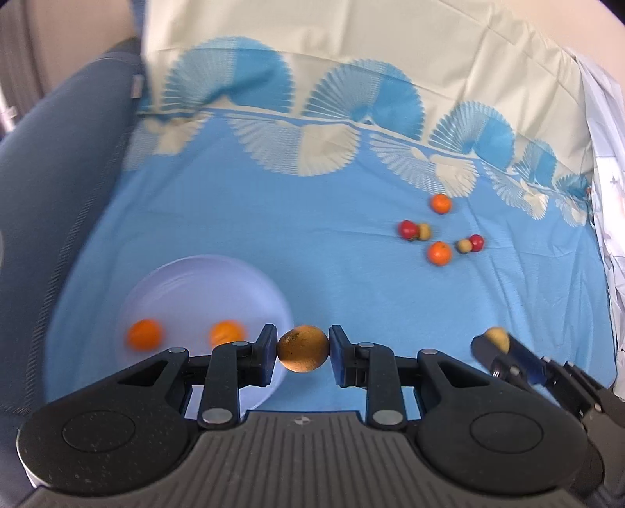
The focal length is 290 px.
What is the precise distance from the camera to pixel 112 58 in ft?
1.266

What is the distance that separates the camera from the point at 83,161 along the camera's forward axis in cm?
31.2

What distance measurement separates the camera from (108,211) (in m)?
0.355

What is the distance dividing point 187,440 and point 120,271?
0.351 meters

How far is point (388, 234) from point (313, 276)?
5.80 inches

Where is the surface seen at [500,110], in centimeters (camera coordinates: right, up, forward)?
(47.6, 36.8, 51.7)

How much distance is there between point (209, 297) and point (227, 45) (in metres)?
0.447

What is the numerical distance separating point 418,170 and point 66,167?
611 millimetres

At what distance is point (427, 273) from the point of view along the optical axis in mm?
411

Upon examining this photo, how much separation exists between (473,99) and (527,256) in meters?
0.375

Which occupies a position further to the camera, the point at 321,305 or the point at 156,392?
the point at 321,305

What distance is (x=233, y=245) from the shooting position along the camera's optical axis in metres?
0.382

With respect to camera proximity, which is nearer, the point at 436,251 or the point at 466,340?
the point at 466,340

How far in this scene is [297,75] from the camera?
18.46 inches

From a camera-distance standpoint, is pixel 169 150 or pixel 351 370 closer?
pixel 351 370

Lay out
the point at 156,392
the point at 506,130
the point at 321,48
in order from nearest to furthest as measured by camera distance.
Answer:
the point at 156,392, the point at 321,48, the point at 506,130

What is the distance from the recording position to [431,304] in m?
0.382

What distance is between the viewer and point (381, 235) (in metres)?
0.435

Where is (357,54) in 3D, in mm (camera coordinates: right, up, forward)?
(103, 404, 455)

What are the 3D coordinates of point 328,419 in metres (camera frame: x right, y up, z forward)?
(0.006, -0.036, 0.060)

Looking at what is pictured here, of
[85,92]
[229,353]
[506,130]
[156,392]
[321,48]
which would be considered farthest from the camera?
[506,130]

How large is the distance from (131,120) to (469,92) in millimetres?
723

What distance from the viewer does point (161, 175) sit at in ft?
1.346
